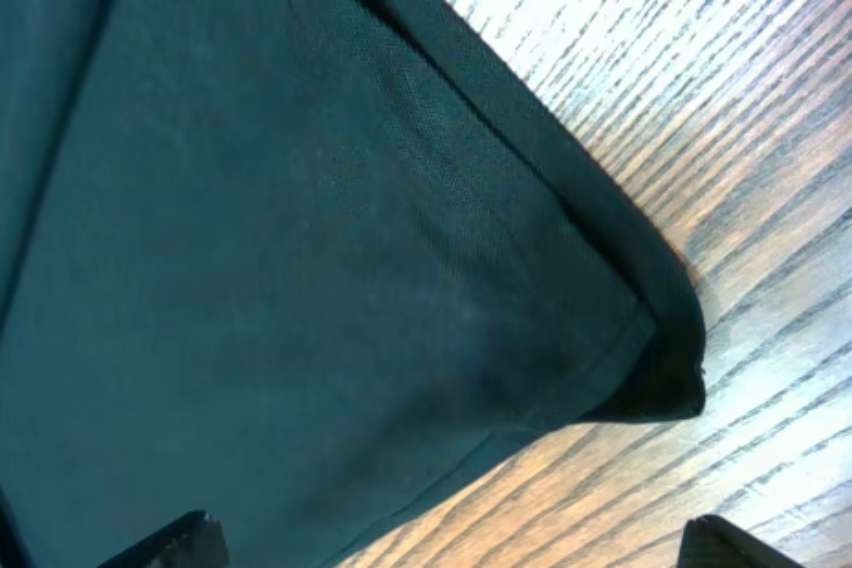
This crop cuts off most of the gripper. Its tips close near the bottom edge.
### By how much should the gripper move forward to bring its tips level with the black fabric near (275, 273), in centimetres?
11.3 cm

### How far do the fingertips need to slide left or right to match up with the black fabric near (275, 273), in centimetres?
5.8 cm to the left

### Vertically, in the gripper's view, how far is the black fabric near (275, 273) from the jaws' center line, in centimetres?
0.6 cm up

